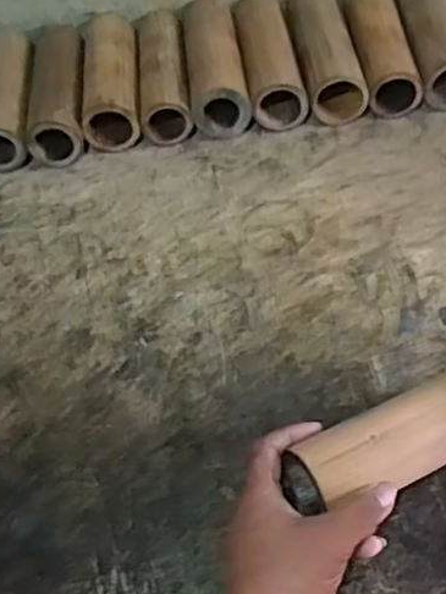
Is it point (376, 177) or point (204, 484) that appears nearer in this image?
point (204, 484)

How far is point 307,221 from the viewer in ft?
2.253

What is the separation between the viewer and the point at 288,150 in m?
0.755

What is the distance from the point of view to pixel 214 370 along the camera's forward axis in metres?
0.595

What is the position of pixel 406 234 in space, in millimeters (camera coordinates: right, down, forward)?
(160, -55, 664)

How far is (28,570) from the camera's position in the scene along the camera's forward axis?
20.07 inches

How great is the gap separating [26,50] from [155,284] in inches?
13.31

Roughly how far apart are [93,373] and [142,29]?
425 millimetres

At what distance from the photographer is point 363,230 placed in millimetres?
670

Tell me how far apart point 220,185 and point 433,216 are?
7.85 inches

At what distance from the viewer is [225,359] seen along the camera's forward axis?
23.61 inches

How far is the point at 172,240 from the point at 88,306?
100 millimetres

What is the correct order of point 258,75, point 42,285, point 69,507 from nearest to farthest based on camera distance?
1. point 69,507
2. point 42,285
3. point 258,75

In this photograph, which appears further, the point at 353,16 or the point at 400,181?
the point at 353,16

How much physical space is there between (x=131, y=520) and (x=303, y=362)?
0.582 feet

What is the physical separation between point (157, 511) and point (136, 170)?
0.361 m

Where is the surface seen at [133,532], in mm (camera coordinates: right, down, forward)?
(-63, 165, 520)

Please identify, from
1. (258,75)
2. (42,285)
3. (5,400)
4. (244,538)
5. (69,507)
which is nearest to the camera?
(244,538)

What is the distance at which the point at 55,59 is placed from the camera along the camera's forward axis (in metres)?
0.813

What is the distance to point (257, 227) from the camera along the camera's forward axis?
0.688 meters

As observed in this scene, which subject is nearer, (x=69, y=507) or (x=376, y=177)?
(x=69, y=507)

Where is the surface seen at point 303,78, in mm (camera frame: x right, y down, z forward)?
(79, -212, 755)

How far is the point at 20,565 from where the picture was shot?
51.3 centimetres
